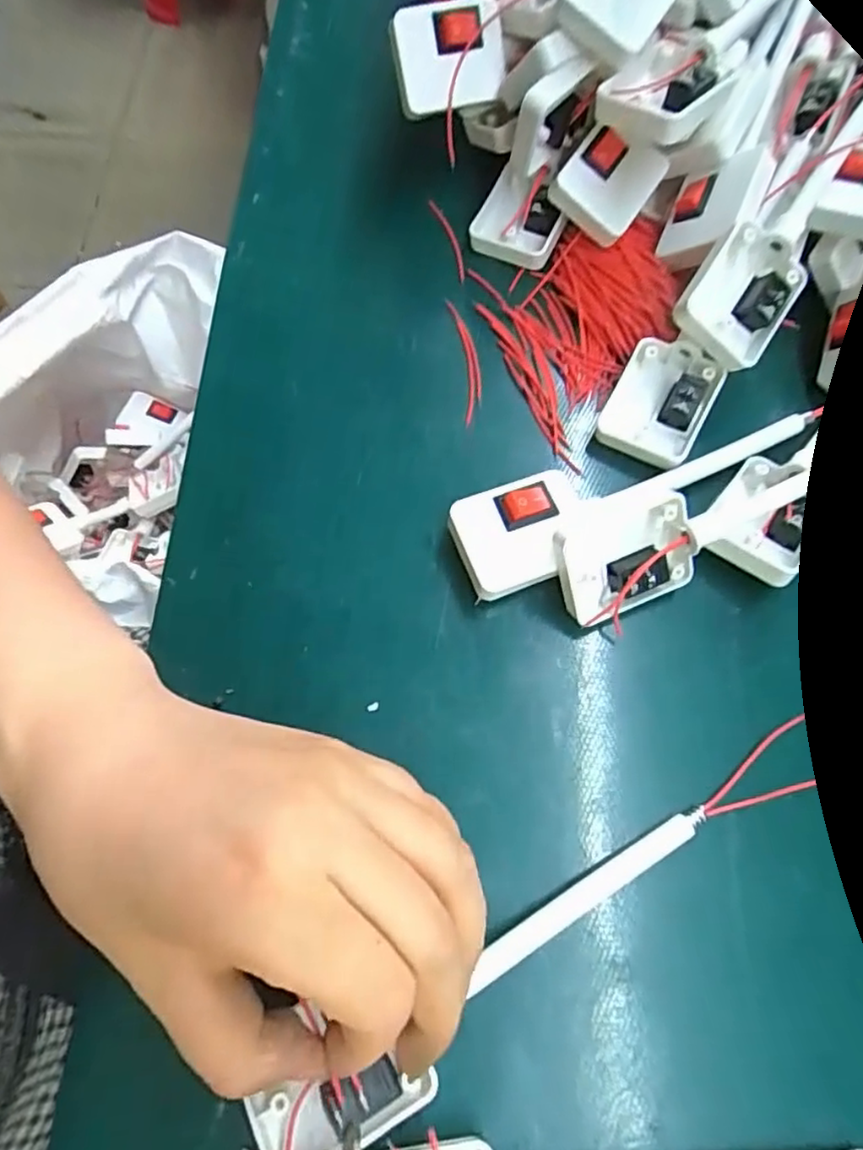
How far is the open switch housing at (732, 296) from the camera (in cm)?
26.3
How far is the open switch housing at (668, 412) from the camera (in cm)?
27.1
